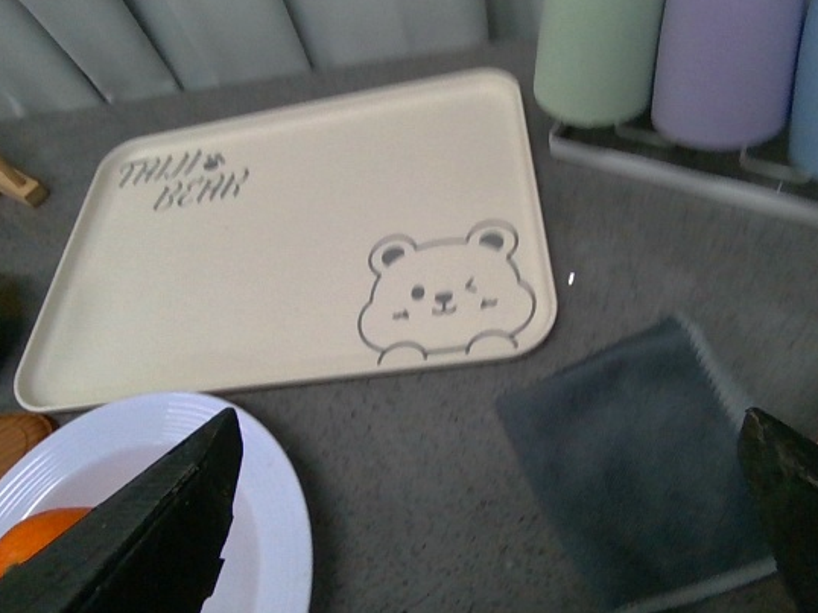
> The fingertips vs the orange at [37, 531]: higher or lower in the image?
The fingertips are higher in the image.
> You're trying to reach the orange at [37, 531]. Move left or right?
Left, as far as I can tell.
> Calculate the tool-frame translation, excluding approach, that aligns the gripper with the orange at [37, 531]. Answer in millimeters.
Move the gripper 205 millimeters to the left and 187 millimeters down.
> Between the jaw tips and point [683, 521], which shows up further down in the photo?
Point [683, 521] is further down in the photo.
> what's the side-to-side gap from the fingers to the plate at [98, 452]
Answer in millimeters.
Probably 208 millimeters to the left.
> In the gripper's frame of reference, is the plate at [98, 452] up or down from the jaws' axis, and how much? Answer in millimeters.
The up/down offset of the plate at [98, 452] from the tool axis, in the gripper's own frame, is 197 millimeters down.
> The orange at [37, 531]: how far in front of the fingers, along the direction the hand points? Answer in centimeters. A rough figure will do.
The orange at [37, 531] is 12 centimeters ahead.
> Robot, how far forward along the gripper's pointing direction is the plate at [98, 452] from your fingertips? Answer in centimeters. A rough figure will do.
19 centimeters or so.
